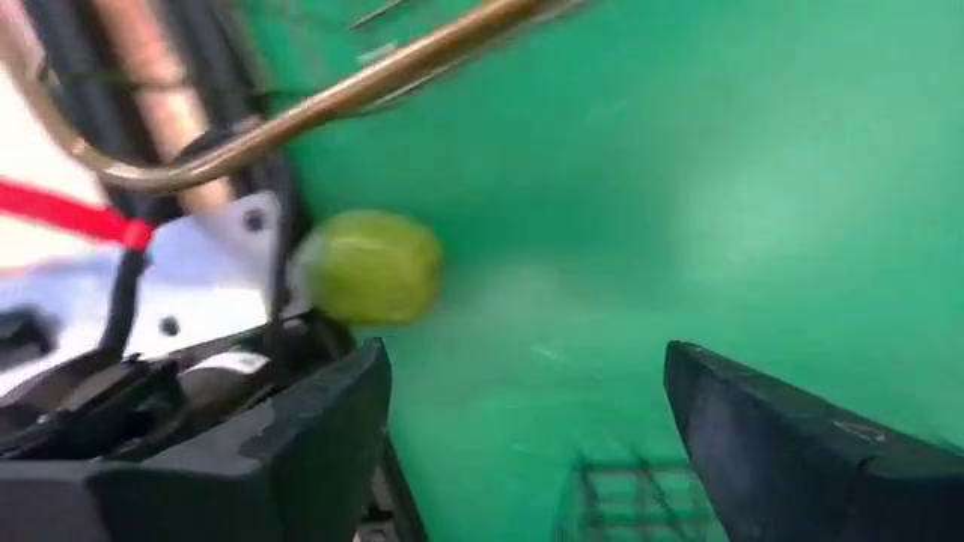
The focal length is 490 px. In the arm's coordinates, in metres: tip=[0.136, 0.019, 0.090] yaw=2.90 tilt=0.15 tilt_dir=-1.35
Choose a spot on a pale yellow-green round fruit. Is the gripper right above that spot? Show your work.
Pale yellow-green round fruit: pixel (369, 255)
Going straight down, the gripper lands at: (527, 267)
Gap right in the picture ≈ -0.059 m
Gap up in the picture ≈ 0.010 m
Picture right, in the arm's axes = (cos(yaw), sin(yaw)) = (cos(2.90), sin(2.90)) = (-0.971, 0.239)
Picture up, in the arm's axes = (-sin(yaw), cos(yaw)) = (-0.239, -0.971)
Move = gap right × picture right + gap up × picture up = -0.059 × (-0.971, 0.239) + 0.010 × (-0.239, -0.971) = (0.055, -0.024) m
Goal = tip + move = (0.136, 0.019) + (0.055, -0.024) = (0.191, -0.005) m
Distance to move = √(0.055² + (-0.024)²) = 0.060 m
Lined up (within 0.02 m)? 0.060 ≥ 0.02, so no
